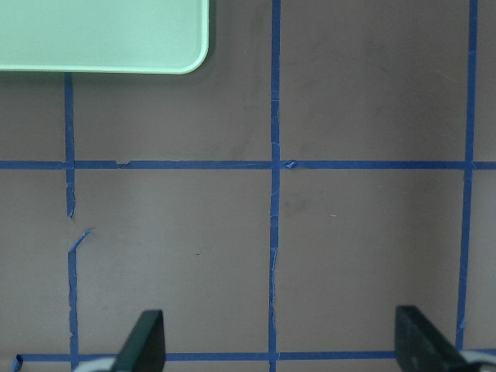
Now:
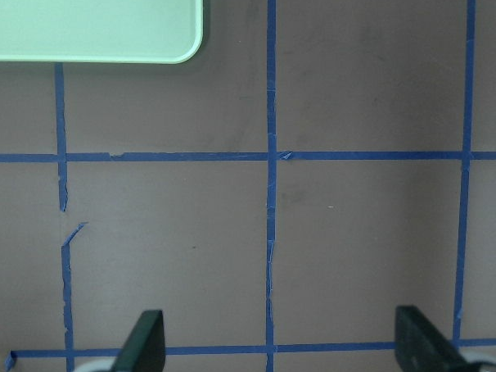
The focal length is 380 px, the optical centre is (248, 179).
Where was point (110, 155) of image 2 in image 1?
[117, 163]
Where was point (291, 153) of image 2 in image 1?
[295, 162]
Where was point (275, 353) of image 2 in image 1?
[277, 361]
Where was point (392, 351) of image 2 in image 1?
[394, 359]
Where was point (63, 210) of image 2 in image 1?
[70, 216]
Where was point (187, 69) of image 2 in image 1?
[193, 79]
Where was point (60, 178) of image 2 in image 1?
[67, 185]
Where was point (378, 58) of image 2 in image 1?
[381, 69]
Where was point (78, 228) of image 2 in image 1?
[85, 234]
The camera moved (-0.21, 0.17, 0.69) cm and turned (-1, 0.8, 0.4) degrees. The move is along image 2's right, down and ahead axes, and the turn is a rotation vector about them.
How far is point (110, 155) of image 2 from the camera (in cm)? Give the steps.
Match in image 1: (117, 163)
Lens distortion: small
Corrected for the turn = (117, 163) rotated by (1, -0.8, -0.4) degrees = (111, 157)
Disparity in y = 157 − 155 = 2 px, too small to triangulate
Depth by eye ≈ 44.2 cm
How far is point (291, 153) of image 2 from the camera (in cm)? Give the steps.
Match in image 1: (295, 162)
Lens distortion: small
Corrected for the turn = (295, 162) rotated by (1, -0.8, -0.4) degrees = (290, 155)
Disparity in y = 155 − 153 = 2 px, too small to triangulate
Depth by eye ≈ 45.1 cm
